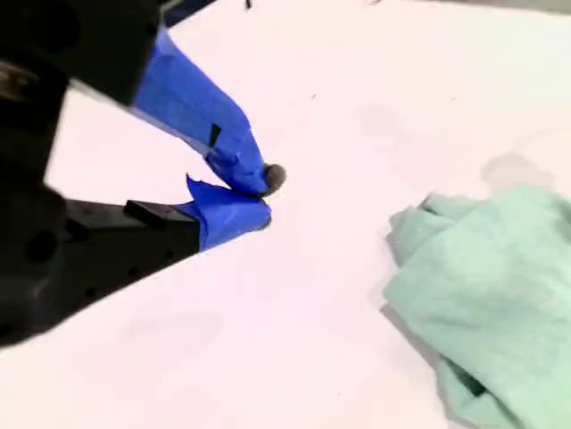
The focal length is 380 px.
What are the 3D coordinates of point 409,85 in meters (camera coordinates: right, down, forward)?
(0.097, -0.125, 0.361)

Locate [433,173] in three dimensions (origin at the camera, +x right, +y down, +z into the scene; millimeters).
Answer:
(95, -27, 286)

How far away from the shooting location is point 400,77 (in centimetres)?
37.4

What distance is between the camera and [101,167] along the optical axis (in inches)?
19.14

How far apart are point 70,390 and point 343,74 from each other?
1.281ft

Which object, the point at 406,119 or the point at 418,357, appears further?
the point at 406,119

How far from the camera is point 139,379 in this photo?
0.273 meters

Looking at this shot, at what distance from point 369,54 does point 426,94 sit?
0.355ft

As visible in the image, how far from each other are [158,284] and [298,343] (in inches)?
5.69

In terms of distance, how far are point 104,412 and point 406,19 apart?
0.486 metres

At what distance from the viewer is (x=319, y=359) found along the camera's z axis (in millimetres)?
233

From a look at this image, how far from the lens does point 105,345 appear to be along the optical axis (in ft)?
0.999

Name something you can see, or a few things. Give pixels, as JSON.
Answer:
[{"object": "green hem", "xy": [482, 294]}]

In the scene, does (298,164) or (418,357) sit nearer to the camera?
(418,357)

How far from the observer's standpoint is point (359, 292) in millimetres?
250

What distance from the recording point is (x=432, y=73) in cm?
35.8

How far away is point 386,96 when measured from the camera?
0.362m
